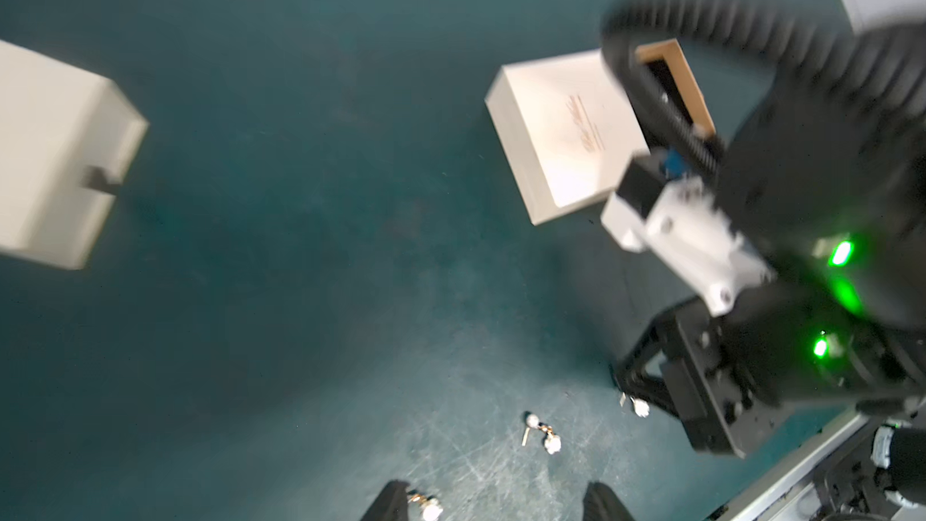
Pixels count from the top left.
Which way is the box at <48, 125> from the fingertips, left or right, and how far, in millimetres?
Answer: Something like 186 mm left.
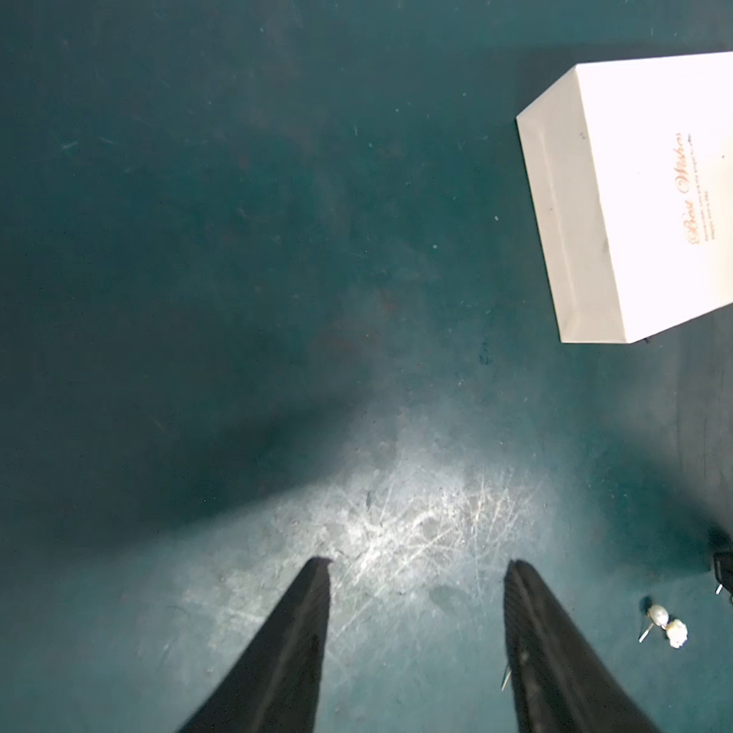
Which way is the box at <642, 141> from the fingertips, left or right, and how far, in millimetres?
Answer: Something like 81 mm right.
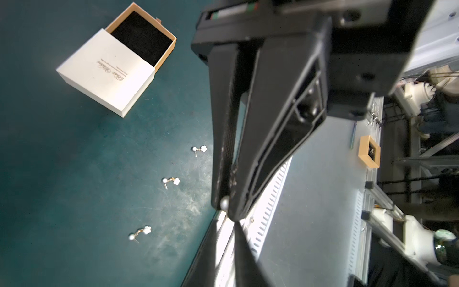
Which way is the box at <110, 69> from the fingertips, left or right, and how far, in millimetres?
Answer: Something like 179 mm left.
